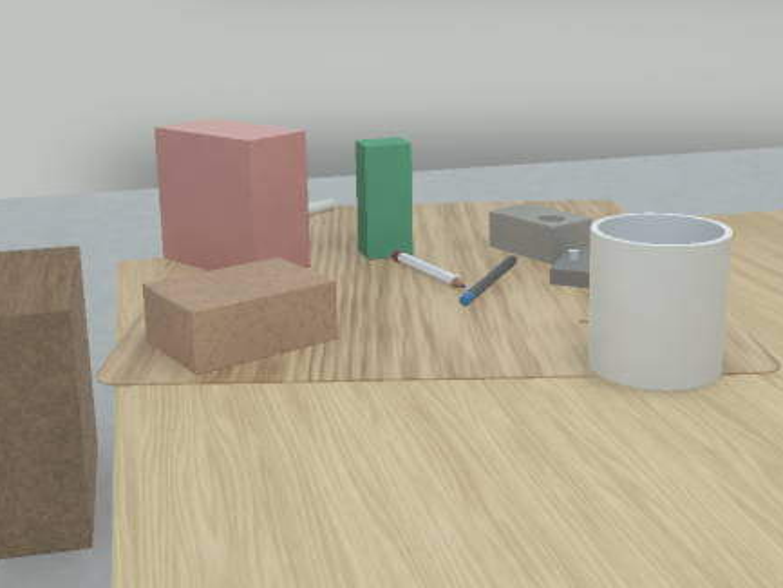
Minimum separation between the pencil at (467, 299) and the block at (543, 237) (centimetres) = 0.8
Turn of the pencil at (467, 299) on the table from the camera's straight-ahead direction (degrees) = 24
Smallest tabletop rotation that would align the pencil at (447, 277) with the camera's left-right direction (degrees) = 60
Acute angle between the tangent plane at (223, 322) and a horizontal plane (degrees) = 90
